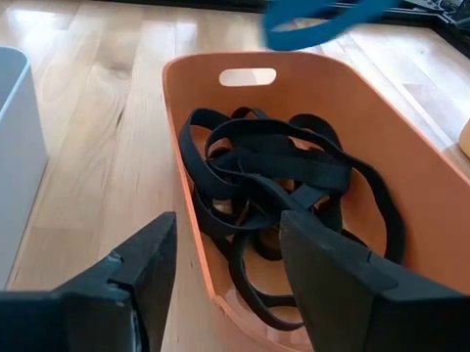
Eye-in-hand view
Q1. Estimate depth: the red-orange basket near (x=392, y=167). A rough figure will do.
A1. Estimated at 210 millimetres.

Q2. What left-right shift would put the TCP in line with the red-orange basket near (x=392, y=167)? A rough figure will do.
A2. Around 121 millimetres to the right.

